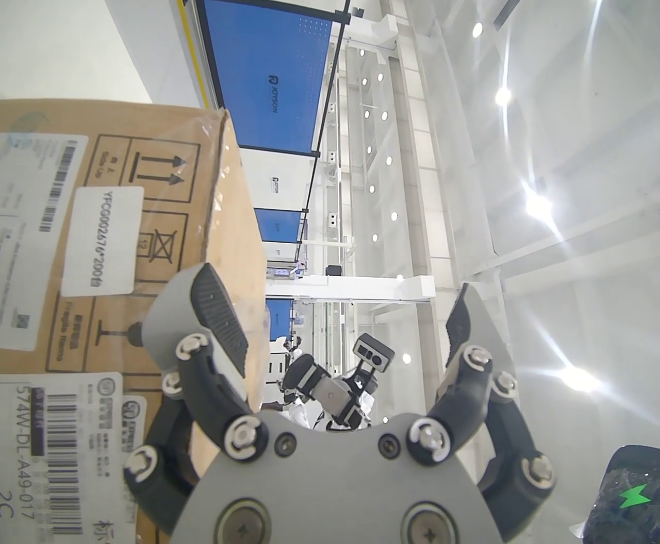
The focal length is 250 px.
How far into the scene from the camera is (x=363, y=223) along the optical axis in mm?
6915

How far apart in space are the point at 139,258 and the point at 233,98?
9.068 feet

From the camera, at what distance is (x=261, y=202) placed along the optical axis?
3740 mm

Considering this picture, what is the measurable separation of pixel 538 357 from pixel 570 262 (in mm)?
1252

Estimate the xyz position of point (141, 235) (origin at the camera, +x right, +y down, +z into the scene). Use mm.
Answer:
(-120, -22, 146)

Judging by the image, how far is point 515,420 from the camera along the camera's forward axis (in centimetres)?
7.1

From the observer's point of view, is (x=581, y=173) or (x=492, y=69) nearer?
(x=581, y=173)

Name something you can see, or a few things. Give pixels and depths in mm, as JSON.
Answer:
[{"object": "box", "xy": [129, 205], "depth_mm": 148}]

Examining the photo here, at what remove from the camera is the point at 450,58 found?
452.6cm

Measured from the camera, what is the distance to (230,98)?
7.296 feet

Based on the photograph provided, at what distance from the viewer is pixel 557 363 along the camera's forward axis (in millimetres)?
2816

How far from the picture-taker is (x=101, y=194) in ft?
0.478

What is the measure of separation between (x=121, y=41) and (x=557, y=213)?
13.185 ft

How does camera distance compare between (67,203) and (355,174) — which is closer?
(67,203)

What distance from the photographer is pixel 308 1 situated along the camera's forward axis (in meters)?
1.573

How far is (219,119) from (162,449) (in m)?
0.195

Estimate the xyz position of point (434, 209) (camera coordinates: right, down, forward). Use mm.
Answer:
(1906, -1219, 4796)

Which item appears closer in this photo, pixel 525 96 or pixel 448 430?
pixel 448 430
